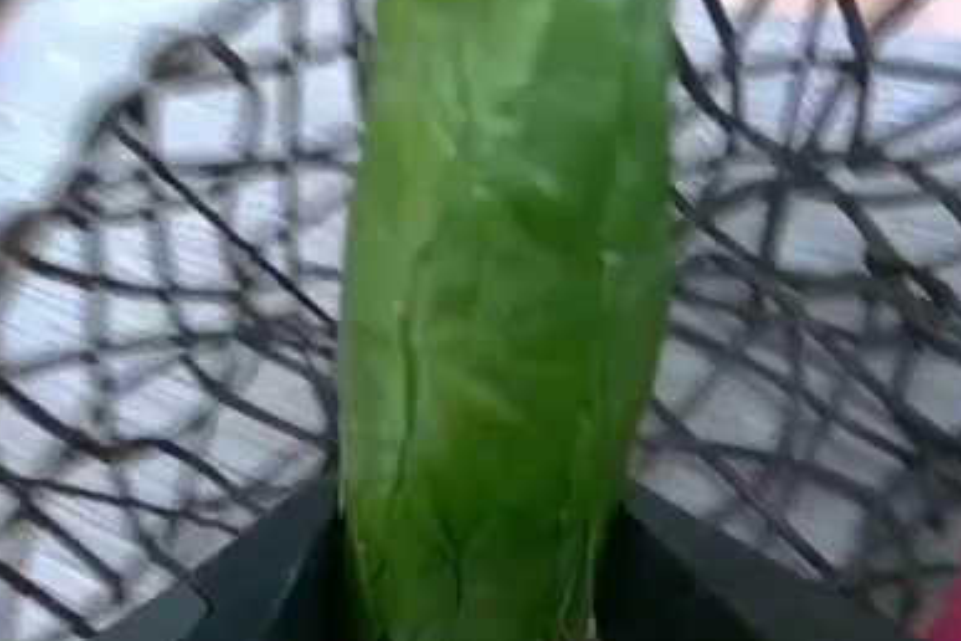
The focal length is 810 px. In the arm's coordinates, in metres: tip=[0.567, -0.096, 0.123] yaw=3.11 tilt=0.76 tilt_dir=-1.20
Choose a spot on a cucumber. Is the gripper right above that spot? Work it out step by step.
Cucumber: at (502, 319)
Going straight down, the gripper lands at: (458, 511)
Offset right in the image ≈ 0.015 m
Offset up in the image ≈ 0.011 m
Image right, in the arm's axes = (cos(yaw), sin(yaw)) = (cos(3.11), sin(3.11)) = (-1.000, 0.032)
Image up, in the arm's axes = (-sin(yaw), cos(yaw)) = (-0.032, -1.000)
Move = offset right × image right + offset up × image up = 0.015 × (-1.000, 0.032) + 0.011 × (-0.032, -1.000) = (-0.015, -0.011) m
New position = tip + move = (0.567, -0.096) + (-0.015, -0.011) = (0.552, -0.107) m
Distance to move = √((-0.015)² + (-0.011)²) = 0.019 m
Lined up (within 0.02 m)? 0.019 < 0.02, so yes
